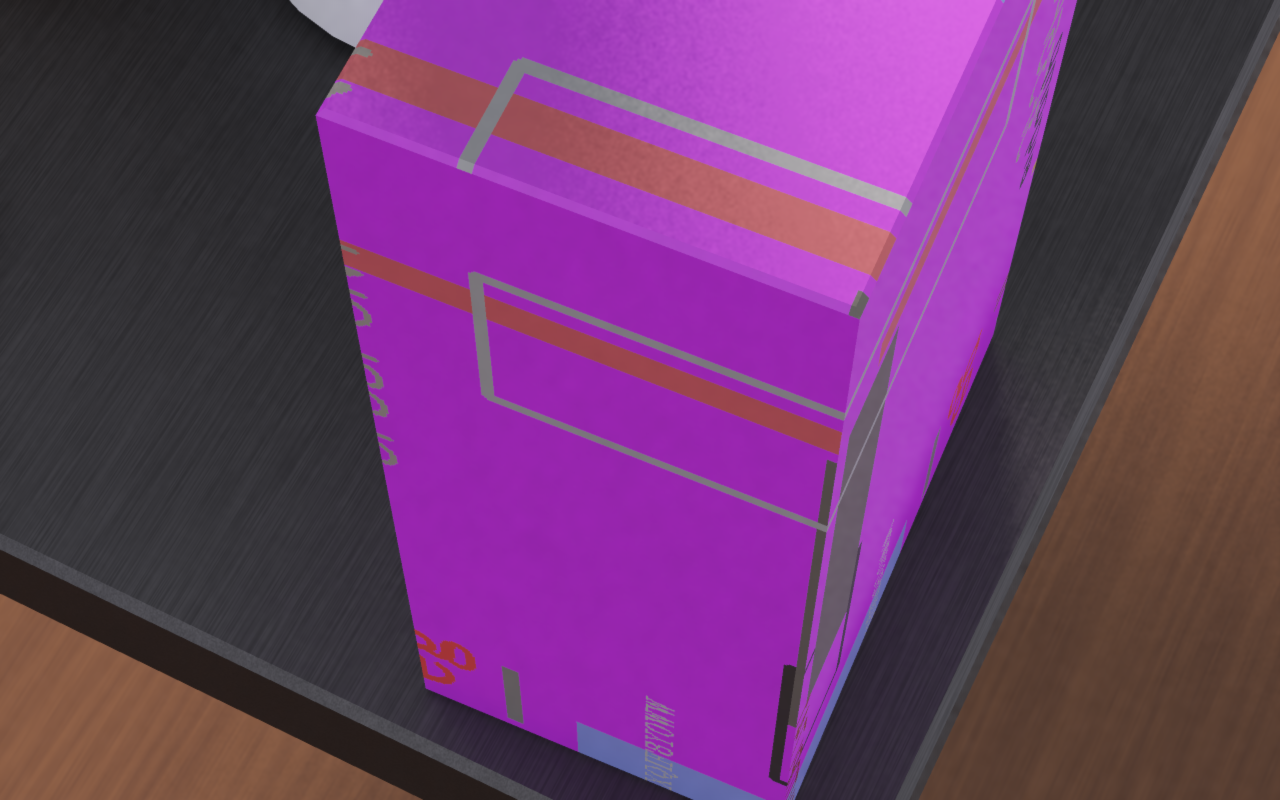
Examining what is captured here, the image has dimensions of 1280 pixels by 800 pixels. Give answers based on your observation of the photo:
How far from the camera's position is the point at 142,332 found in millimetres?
470

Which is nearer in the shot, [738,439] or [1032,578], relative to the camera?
[738,439]

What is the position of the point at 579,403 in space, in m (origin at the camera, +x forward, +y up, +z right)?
(0.320, 0.000, -0.007)

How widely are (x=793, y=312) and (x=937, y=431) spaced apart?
0.506 feet

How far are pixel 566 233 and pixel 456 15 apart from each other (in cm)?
2.8

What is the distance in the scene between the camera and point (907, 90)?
0.287m

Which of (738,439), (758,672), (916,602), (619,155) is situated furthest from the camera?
(916,602)

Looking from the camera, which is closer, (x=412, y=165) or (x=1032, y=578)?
(x=412, y=165)

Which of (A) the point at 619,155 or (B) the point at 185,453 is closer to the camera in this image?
(A) the point at 619,155

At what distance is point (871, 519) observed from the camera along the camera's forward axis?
0.374m

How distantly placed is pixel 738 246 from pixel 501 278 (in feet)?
0.114

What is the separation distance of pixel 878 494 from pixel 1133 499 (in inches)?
43.94

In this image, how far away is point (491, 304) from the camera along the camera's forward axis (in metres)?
0.307

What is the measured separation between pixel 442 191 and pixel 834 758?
0.174 metres

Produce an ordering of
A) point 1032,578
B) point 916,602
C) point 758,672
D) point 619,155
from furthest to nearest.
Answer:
point 1032,578 → point 916,602 → point 758,672 → point 619,155

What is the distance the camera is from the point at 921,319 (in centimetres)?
33.6

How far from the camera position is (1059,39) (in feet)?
1.237

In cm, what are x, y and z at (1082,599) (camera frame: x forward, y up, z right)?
(143.1, -10.9, 24.1)

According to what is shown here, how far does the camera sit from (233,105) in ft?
1.615

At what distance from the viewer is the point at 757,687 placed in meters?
0.375

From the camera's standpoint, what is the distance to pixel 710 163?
0.282 metres

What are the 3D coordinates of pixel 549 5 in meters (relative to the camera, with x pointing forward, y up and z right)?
(0.292, 0.044, -0.010)

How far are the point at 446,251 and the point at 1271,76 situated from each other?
1.363 metres
